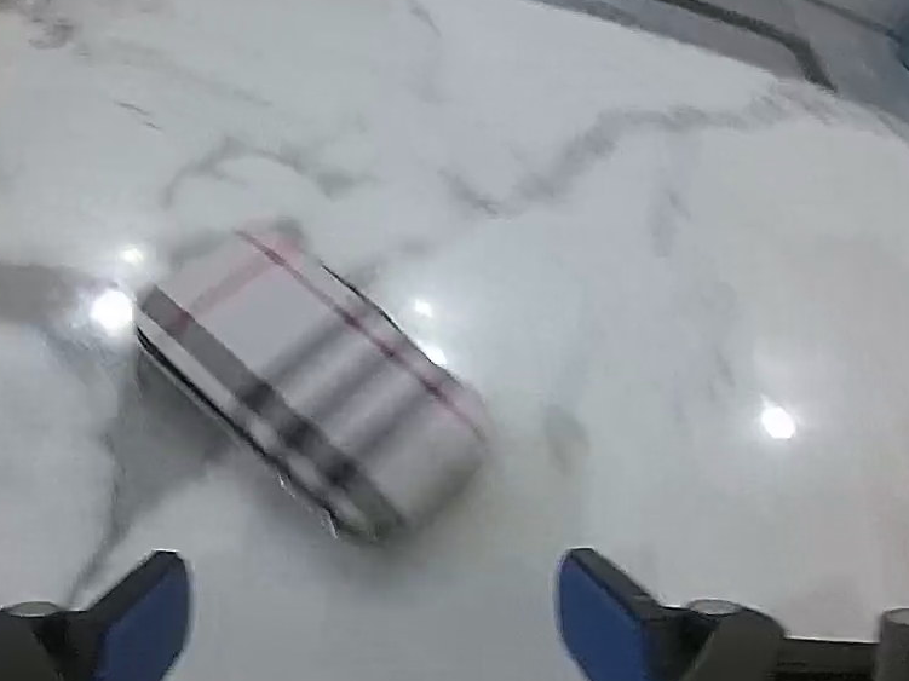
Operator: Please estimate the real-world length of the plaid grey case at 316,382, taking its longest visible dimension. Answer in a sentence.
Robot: A ruler laid along the plaid grey case at 316,382 would read about 11.1 centimeters.
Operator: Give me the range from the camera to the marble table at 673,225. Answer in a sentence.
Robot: The marble table at 673,225 appears at a camera distance of 37.7 centimeters.
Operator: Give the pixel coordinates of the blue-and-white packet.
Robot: No blue-and-white packet in view, so I can't say.
